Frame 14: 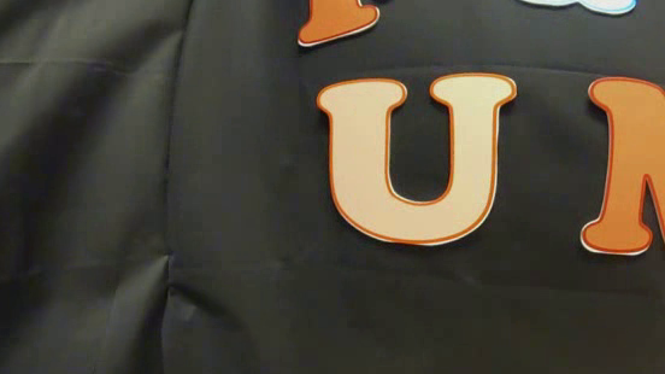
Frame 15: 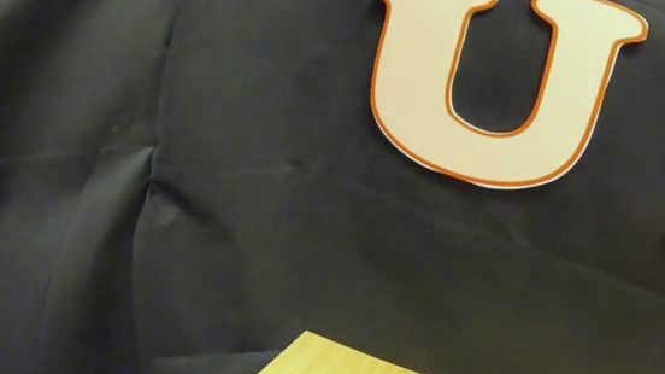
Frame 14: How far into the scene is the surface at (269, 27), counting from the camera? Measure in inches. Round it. 30in or so.
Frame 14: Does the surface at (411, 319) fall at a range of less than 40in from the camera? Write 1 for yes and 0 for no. 1
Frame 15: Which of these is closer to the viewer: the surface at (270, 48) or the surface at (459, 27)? The surface at (459, 27) is in front.
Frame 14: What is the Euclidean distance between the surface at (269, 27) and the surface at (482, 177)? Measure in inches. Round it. About 22in.
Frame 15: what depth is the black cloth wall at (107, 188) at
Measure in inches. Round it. I'd estimate 21in.
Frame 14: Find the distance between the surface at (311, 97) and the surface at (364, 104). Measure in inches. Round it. Approximately 5in.
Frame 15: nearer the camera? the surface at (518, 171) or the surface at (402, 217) The surface at (518, 171).
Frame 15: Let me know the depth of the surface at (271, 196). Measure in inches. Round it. Its depth is about 23in.
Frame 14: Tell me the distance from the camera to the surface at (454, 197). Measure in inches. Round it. Roughly 23in from the viewpoint.
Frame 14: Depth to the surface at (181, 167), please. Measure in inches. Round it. Close to 29in.
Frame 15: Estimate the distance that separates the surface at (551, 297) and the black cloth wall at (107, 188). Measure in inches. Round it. Looks like 26in.
